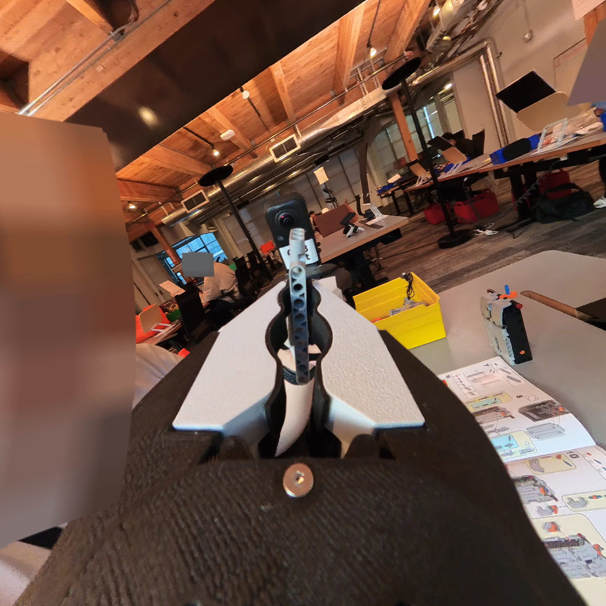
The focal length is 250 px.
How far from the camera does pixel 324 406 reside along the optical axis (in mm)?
71

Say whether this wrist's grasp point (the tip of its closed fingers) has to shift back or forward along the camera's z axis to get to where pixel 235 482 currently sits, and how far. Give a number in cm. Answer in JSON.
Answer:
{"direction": "back", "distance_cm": 10.3}

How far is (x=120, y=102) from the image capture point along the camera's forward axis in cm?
245.0

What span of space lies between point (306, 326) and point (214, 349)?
0.178 feet

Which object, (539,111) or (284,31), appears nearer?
(539,111)

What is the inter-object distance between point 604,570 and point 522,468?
0.291ft

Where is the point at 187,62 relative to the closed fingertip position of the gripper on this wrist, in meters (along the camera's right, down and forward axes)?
(-1.049, -2.173, 2.163)

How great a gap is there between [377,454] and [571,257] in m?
0.857

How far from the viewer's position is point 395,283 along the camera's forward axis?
729 millimetres

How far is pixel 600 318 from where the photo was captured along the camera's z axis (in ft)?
1.389

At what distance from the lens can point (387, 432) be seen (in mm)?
63

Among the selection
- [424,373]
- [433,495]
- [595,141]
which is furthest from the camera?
[595,141]

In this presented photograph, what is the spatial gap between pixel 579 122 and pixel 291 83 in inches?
192.38

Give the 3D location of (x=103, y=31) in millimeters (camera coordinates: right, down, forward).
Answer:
(-1689, -2303, 2158)

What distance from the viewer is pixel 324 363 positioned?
0.081m

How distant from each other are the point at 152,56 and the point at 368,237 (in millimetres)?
2619

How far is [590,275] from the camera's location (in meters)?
0.531

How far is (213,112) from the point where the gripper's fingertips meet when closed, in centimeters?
515.8

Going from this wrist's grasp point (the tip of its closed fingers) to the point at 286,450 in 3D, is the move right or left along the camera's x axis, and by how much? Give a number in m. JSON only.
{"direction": "left", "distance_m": 0.028}

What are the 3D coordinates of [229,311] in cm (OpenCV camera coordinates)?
(-109.5, 12.5, 381.0)

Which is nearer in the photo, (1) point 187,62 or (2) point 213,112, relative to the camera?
(1) point 187,62

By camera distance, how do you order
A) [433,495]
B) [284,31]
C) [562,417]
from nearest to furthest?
[433,495] < [562,417] < [284,31]

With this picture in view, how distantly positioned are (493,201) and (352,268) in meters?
2.738

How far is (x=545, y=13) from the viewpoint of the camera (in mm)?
4141

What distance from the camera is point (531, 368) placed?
40.6cm

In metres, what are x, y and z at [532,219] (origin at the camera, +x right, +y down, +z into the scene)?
(2.350, -0.852, 2.605)

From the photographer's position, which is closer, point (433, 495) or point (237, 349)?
point (433, 495)
